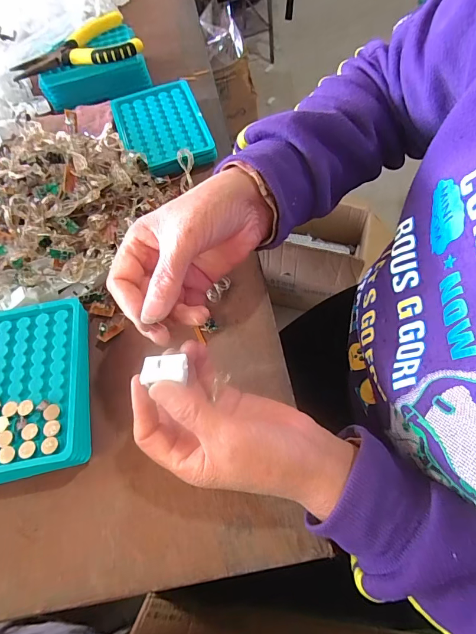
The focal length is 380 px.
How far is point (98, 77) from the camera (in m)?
0.478
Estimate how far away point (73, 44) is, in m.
0.457
